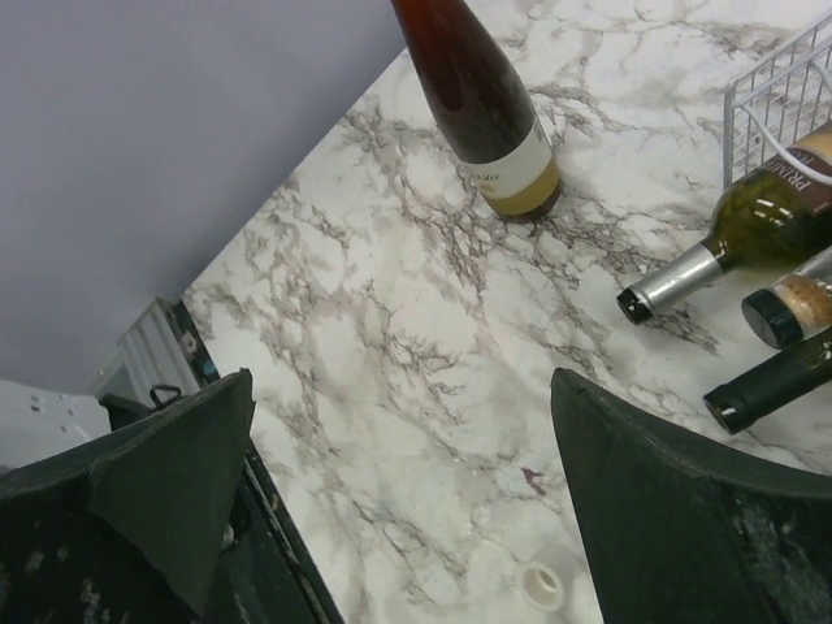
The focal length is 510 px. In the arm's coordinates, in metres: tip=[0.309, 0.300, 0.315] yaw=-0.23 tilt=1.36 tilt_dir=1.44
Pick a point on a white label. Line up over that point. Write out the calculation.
White label: pixel (501, 178)
Where the gripper would land: (584, 497)
Gap right in the picture ≈ -0.015 m
Gap up in the picture ≈ 0.249 m
Picture right, in the arm's axes = (cos(yaw), sin(yaw)) = (cos(-0.23), sin(-0.23)) = (0.974, -0.228)
Picture up, in the arm's axes = (-sin(yaw), cos(yaw)) = (0.228, 0.974)
Move = gap right * picture right + gap up * picture up = -0.015 * (0.974, -0.228) + 0.249 * (0.228, 0.974) = (0.042, 0.246) m
Goal = tip + move = (0.309, 0.300) + (0.042, 0.246) = (0.351, 0.546) m
Distance to move = sqrt(0.042^2 + 0.246^2) = 0.250 m
Lined up already (within 0.02 m)? 0.250 >= 0.02, so no
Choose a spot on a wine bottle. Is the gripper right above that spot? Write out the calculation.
Wine bottle: pixel (477, 98)
Where the gripper would land: (584, 497)
Gap right in the picture ≈ -0.005 m
Gap up in the picture ≈ 0.255 m
Picture right, in the arm's axes = (cos(yaw), sin(yaw)) = (cos(-0.23), sin(-0.23)) = (0.974, -0.228)
Picture up, in the arm's axes = (-sin(yaw), cos(yaw)) = (0.228, 0.974)
Move = gap right * picture right + gap up * picture up = -0.005 * (0.974, -0.228) + 0.255 * (0.228, 0.974) = (0.053, 0.250) m
Goal = tip + move = (0.309, 0.300) + (0.053, 0.250) = (0.362, 0.550) m
Distance to move = sqrt(0.053^2 + 0.250^2) = 0.256 m
Lined up (within 0.02 m)? 0.256 >= 0.02, so no
